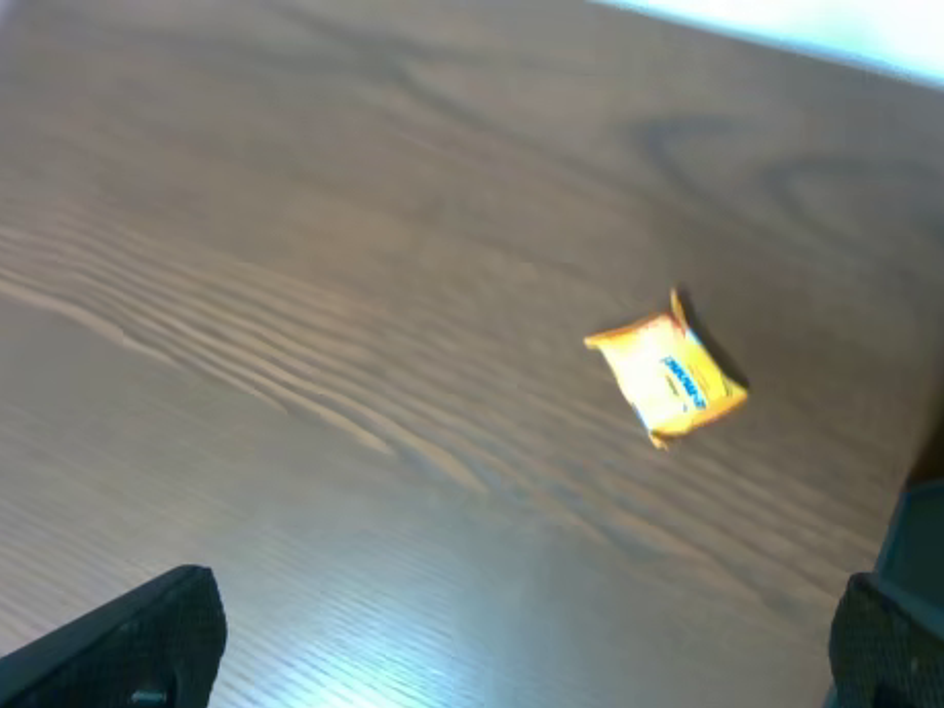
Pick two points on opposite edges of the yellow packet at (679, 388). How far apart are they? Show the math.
True span ~ 6.8 cm
Endpoints: (635, 322), (704, 424)
Span in the image = sqrt((704 - 635)**2 + (424 - 322)**2) = 123 px
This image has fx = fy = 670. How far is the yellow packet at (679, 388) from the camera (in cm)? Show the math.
Depth = focal length * true span / span in the image = 670 * 6.8 / 123 = 37.0 cm
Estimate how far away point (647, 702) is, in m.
0.347
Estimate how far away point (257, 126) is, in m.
0.467
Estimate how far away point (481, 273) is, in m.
0.421
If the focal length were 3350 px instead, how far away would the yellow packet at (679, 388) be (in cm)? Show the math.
Depth = focal length * true span / span in the image = 3350 * 6.8 / 123 = 185.2 cm
